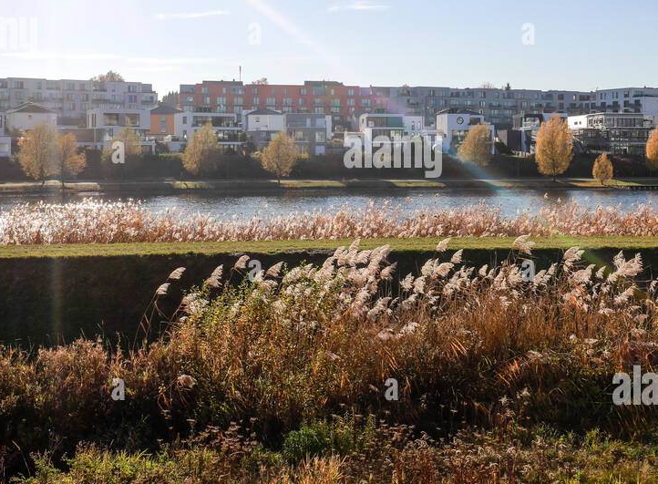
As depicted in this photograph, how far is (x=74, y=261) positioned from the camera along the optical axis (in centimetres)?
1036

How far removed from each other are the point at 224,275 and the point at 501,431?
16.7 ft

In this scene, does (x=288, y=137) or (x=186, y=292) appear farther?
(x=288, y=137)

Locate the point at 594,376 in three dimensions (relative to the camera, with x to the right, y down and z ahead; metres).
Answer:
(2.42, 1.23, 6.80)

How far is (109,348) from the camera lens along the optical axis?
28.0 ft

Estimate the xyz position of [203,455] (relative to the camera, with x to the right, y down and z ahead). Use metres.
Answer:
(-0.89, 1.53, 5.64)

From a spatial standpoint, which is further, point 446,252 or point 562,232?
point 562,232

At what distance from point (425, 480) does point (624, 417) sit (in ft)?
8.31

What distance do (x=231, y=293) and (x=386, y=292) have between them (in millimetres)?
2353

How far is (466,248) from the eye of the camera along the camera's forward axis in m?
10.5

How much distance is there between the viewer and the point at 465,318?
7729mm

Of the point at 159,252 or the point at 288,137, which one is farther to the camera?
the point at 288,137

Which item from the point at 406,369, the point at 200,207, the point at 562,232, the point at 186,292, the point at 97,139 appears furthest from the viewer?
the point at 97,139

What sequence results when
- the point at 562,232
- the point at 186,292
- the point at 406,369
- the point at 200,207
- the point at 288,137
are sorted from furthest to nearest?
the point at 288,137
the point at 200,207
the point at 562,232
the point at 186,292
the point at 406,369

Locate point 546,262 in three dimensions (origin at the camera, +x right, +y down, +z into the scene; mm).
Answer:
(2942, 286, 10065)

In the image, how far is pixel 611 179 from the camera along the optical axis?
2577 inches

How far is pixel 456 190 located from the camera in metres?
57.0

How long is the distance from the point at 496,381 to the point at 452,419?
719mm

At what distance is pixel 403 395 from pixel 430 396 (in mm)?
255

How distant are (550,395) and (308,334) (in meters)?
2.31

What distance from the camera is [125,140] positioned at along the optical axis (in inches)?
2761

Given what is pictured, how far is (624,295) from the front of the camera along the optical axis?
22.9 feet

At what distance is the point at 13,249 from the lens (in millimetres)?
11610
